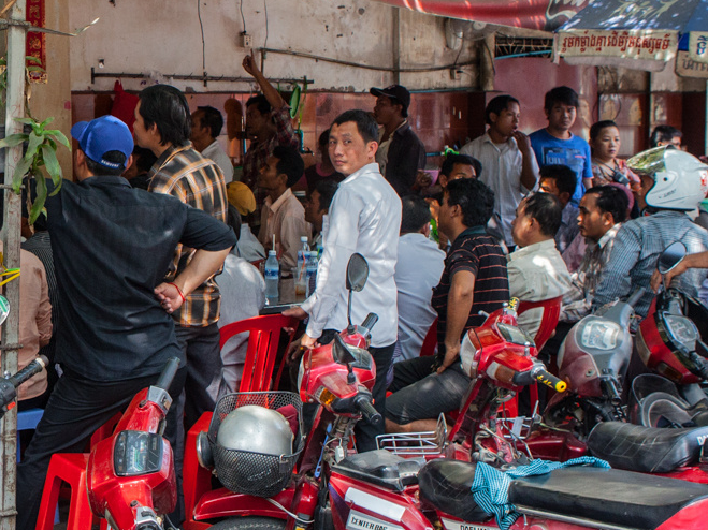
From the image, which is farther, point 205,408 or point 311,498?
point 205,408

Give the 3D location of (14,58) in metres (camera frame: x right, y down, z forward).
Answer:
(-1.10, -0.67, 3.87)

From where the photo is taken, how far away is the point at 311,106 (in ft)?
34.6

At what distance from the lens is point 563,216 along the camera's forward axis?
27.7 feet

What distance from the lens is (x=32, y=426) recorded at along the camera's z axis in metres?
5.11

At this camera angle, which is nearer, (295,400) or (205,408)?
(295,400)

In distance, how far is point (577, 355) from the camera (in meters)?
5.07

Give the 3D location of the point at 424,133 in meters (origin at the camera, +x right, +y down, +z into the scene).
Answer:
(0.64, -1.22, 11.48)

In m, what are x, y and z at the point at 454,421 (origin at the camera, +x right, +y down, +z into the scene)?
(0.41, 0.64, 5.05)

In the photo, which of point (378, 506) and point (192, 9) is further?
point (192, 9)

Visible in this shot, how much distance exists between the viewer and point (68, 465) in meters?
4.27

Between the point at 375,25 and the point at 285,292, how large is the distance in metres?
4.76

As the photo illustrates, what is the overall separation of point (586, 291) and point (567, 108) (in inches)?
153

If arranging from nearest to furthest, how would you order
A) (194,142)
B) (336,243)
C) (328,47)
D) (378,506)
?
(378,506) → (336,243) → (194,142) → (328,47)

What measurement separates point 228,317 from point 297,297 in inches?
49.6

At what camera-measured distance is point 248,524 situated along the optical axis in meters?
3.98

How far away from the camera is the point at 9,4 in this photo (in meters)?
3.78

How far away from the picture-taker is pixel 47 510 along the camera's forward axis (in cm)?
435

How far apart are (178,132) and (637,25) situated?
2967 mm

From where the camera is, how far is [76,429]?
4402 mm

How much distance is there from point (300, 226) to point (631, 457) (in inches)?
163

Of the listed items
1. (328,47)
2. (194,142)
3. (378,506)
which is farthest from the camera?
(328,47)

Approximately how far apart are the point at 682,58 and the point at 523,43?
443 centimetres
